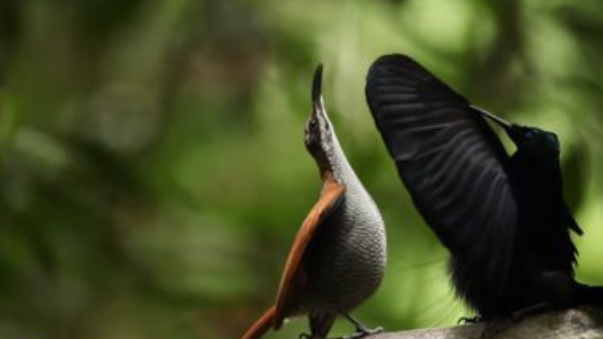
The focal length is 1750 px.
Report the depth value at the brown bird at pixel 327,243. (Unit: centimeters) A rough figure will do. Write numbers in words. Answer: one hundred fourteen centimetres
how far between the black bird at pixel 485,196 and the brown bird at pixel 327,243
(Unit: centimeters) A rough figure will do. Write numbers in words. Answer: eleven centimetres
